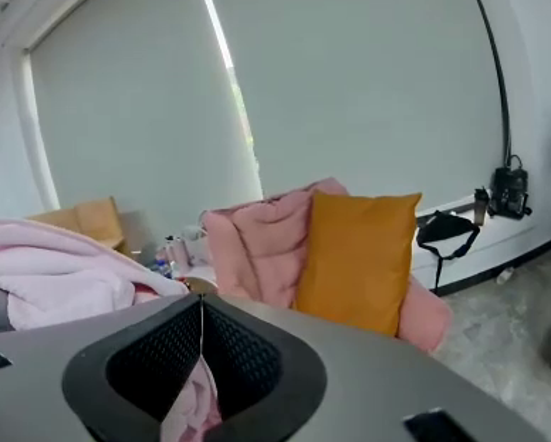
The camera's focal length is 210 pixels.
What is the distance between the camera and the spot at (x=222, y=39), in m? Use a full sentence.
The camera sees the spot at (x=222, y=39) at a depth of 0.882 meters.

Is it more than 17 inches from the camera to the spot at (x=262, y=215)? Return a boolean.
true

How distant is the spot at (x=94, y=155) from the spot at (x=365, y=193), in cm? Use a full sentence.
In the real scene, the spot at (x=365, y=193) and the spot at (x=94, y=155) are separated by 179.0 centimeters, point to point.

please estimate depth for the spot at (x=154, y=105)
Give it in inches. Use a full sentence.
The estimated depth of the spot at (x=154, y=105) from the camera is 39.4 inches.

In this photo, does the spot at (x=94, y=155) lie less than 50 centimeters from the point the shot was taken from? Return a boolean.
false

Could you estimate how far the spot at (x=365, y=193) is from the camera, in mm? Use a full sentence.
The distance between the lens and the spot at (x=365, y=193) is 1269 millimeters.

